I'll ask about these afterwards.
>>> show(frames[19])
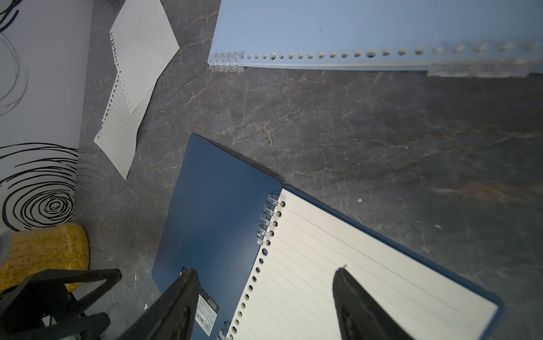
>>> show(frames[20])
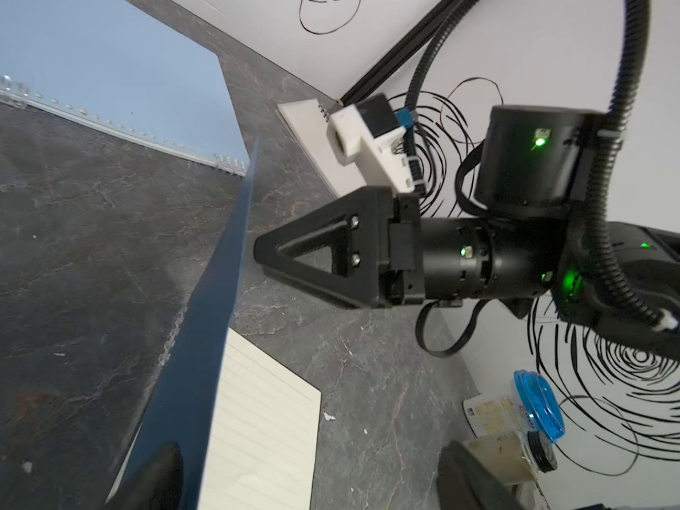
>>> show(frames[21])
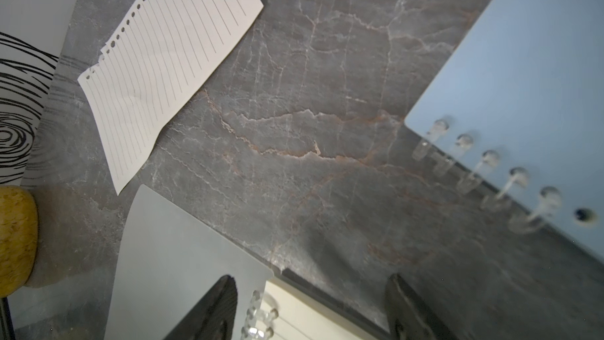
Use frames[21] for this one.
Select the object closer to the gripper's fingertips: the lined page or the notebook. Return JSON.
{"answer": "notebook"}
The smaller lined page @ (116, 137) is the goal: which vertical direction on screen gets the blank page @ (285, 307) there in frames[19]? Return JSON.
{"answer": "up"}
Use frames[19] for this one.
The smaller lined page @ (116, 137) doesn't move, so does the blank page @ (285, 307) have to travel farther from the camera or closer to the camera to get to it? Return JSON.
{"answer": "farther"}
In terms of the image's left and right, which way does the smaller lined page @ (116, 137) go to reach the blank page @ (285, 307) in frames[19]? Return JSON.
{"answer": "right"}
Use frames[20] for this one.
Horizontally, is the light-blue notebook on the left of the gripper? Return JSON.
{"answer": true}
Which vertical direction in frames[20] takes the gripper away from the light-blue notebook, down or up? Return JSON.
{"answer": "down"}
